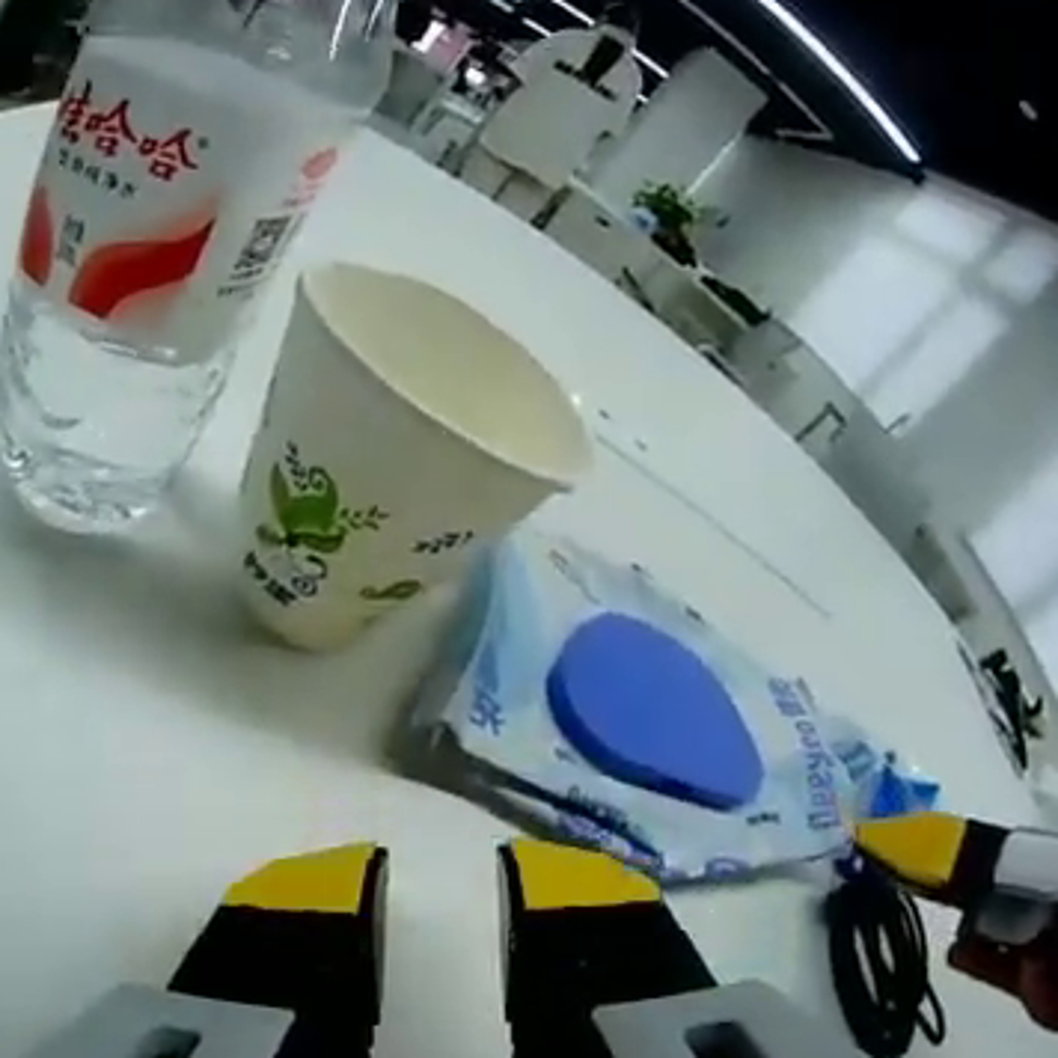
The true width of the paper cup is 0.061 metres.
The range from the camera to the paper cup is 0.110 metres.
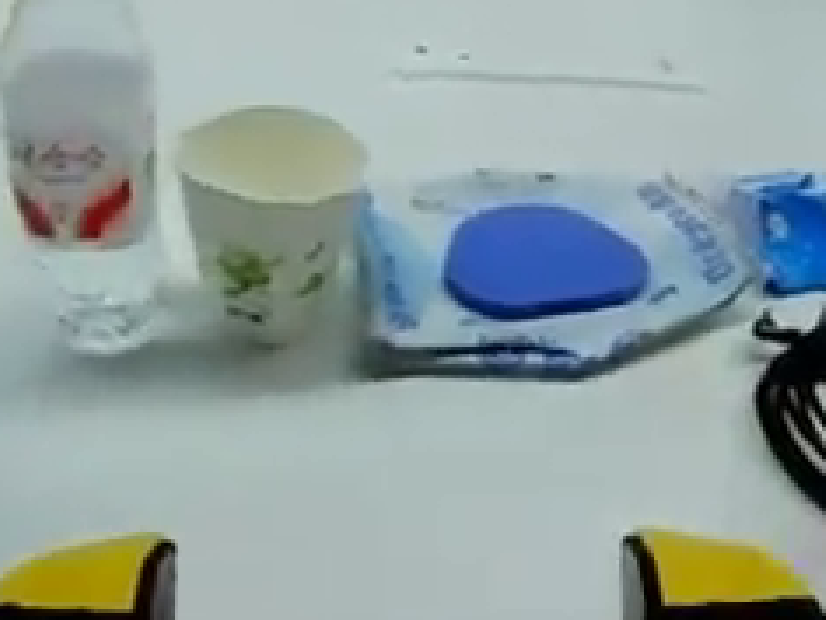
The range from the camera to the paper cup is 0.275 metres.
